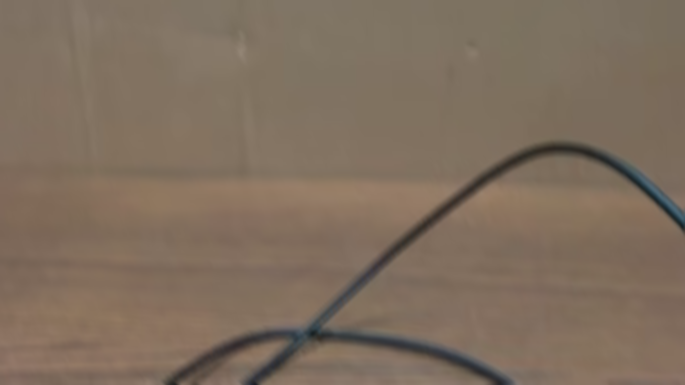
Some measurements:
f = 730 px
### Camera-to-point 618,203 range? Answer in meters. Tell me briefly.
About 0.585 m from the camera.

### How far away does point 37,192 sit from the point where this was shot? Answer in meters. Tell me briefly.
Close to 0.637 m.

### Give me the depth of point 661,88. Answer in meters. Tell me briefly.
0.580 m or so.

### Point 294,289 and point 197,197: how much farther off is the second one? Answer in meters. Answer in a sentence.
It's 0.135 m farther away.

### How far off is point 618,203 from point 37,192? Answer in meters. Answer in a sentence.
It comes to 0.490 m.

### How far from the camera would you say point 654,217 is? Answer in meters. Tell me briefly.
0.563 m.

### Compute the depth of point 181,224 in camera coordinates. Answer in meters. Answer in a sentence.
Point 181,224 sits about 0.574 m away.

